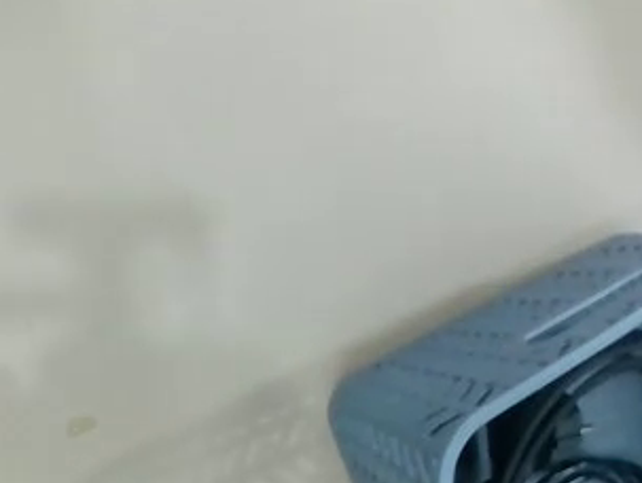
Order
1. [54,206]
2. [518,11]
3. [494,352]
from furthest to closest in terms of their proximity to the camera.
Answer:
[518,11], [54,206], [494,352]

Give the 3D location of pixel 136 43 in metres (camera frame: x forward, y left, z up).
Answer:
(0.316, 0.076, 0.086)

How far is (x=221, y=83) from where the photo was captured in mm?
328

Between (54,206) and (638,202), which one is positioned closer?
(54,206)

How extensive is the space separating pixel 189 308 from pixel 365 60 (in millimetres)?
139

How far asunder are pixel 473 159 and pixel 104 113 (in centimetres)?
17.3

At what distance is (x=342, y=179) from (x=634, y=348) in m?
0.177

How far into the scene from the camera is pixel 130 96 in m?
0.315

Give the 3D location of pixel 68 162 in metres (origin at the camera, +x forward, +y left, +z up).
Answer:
(0.305, 0.103, 0.034)

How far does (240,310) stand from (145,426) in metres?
0.064

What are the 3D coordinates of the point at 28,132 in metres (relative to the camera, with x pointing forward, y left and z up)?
(0.300, 0.119, 0.047)

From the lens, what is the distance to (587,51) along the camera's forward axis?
39.4 centimetres

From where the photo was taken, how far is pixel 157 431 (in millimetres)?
313

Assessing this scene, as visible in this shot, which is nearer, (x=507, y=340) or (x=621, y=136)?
(x=507, y=340)

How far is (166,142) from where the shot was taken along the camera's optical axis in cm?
31.9

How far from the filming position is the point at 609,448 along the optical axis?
1.270 feet

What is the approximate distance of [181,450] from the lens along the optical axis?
31.6 centimetres

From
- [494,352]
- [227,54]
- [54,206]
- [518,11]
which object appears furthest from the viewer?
[518,11]

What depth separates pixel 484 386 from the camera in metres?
0.245

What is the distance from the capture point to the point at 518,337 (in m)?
0.286

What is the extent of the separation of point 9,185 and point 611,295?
0.243 m

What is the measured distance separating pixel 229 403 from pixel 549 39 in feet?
0.806

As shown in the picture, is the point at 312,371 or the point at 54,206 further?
the point at 312,371
